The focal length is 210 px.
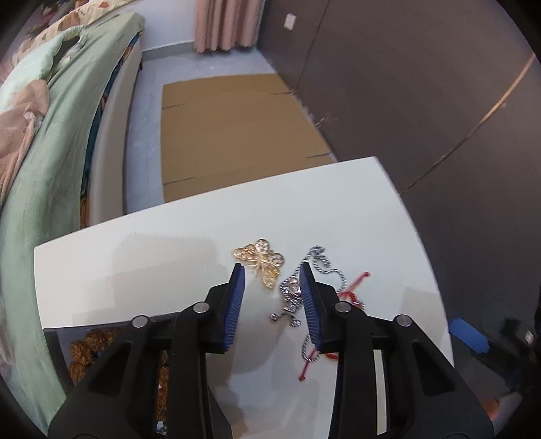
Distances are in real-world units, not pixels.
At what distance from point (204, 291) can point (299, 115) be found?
0.970 meters

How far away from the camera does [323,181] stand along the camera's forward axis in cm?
21.3

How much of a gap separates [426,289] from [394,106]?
562 mm

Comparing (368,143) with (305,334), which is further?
(368,143)

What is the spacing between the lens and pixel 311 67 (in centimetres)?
77.7

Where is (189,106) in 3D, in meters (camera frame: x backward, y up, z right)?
(-0.831, 0.520, -0.385)

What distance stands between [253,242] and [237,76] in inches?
46.52

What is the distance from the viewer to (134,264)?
145mm

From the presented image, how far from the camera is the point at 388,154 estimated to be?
581 mm

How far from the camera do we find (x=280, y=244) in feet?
0.586

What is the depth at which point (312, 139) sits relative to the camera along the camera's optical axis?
34.31 inches

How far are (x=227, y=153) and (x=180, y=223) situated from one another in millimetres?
647

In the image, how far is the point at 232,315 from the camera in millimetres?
83

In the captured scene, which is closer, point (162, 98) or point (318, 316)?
point (318, 316)

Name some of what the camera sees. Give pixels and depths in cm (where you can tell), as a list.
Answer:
- silver chain [326,265]
- red cord bracelet [353,287]
- black box [101,344]
- gold butterfly brooch [262,262]: 16.7 cm
- dark wall [423,101]: 39.3 cm
- white table [152,263]: 15.0 cm

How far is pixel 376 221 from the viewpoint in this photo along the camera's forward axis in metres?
0.206

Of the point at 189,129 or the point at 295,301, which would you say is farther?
the point at 189,129

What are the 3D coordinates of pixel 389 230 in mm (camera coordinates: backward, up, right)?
(-205, -15, 132)
